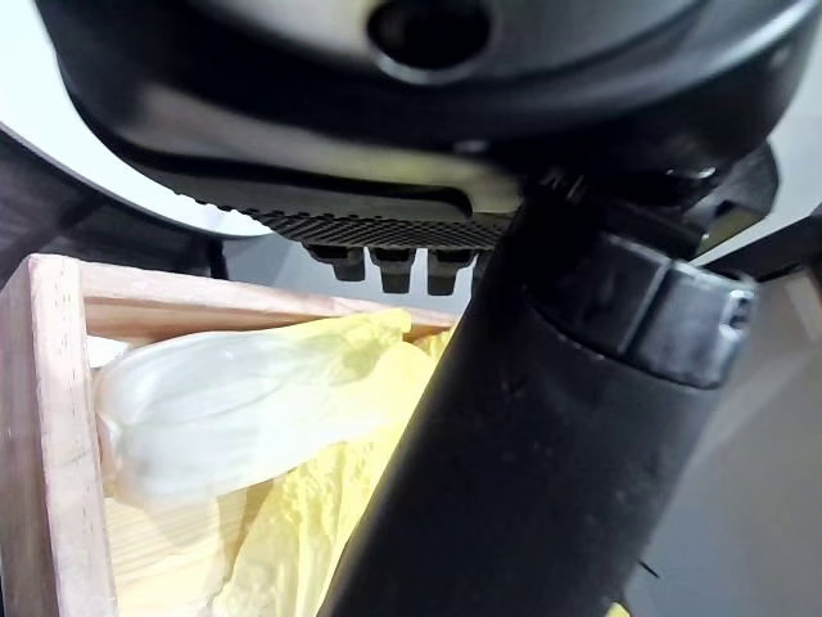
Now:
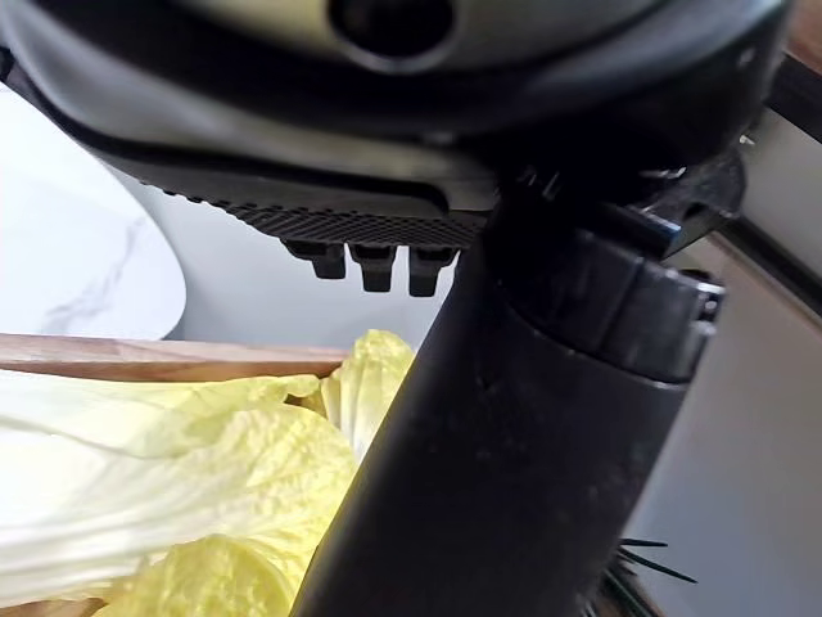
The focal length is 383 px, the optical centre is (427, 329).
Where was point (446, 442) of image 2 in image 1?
moved
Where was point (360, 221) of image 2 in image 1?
on the gripper
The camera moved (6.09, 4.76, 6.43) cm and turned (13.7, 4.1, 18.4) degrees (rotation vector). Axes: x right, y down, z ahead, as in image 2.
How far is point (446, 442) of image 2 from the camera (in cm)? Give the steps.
Match in image 1: it moved, so can't triangulate
Depth by eye ≈ 5.4 cm
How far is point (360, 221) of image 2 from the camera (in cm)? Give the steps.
Match in image 1: it moves with the camera, so can't triangulate
Depth by eye ≈ 7.2 cm
